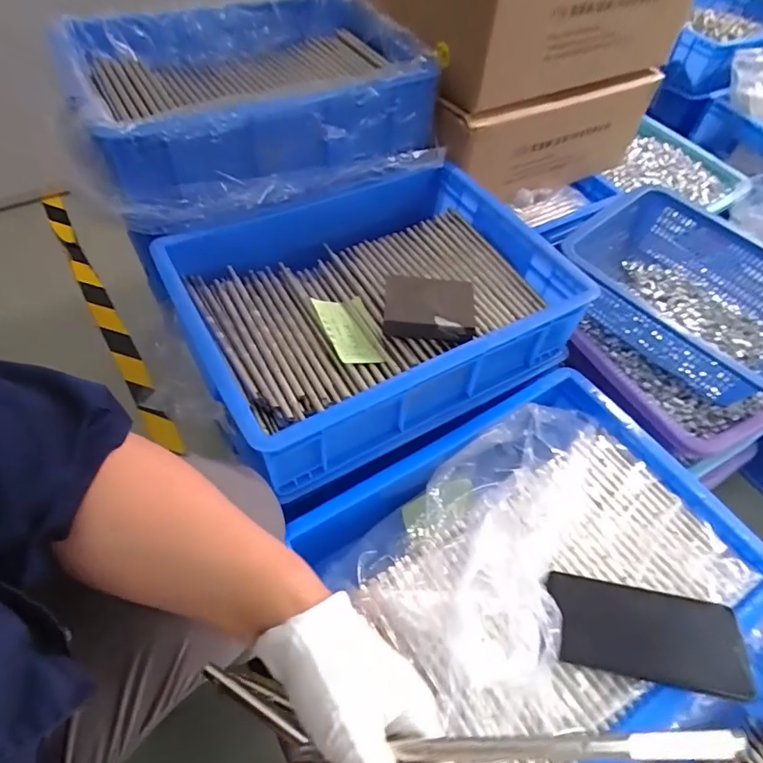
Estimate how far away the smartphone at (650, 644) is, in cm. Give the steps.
Edges: (550, 573), (754, 696)
Physical span parallel to the image plane ≈ 20.8 cm
Span in the image = √((754 - 550)² + (696 - 573)²) = 238 px
Focal length ≈ 500 px
Distance from the camera = focal length · physical span / span in the image = 500 · 20.8 / 238 = 43.7 cm
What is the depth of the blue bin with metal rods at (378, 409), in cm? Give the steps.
Edges: (231, 443), (578, 268)
Physical span parallel to the image plane ≈ 45.2 cm
Span in the image = √((578 - 231)² + (443 - 268)²) = 389 px
Distance from the camera = focal length · physical span / span in the image = 500 · 45.2 / 389 = 58.1 cm
